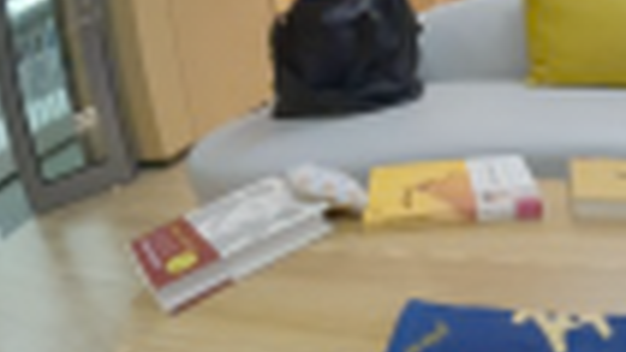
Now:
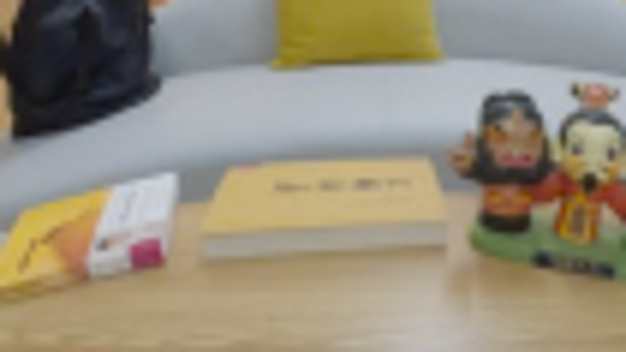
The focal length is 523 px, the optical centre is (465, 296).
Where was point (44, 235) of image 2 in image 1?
[416, 186]
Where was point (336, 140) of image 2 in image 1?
[609, 150]
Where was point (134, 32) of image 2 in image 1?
[403, 38]
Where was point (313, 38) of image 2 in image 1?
[562, 62]
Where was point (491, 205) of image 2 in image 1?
out of view
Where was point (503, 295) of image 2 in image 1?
out of view
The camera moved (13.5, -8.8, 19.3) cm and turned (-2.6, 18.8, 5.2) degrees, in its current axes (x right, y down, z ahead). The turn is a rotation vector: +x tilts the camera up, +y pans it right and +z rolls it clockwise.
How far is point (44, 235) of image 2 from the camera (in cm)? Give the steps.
Same point in image 1: (416, 186)
Lens distortion: too large to triangulate
Estimated depth ≈ 37.5 cm
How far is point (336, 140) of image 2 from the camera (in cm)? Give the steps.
Same point in image 1: (609, 150)
Lens distortion: too large to triangulate
Estimated depth ≈ 79.3 cm
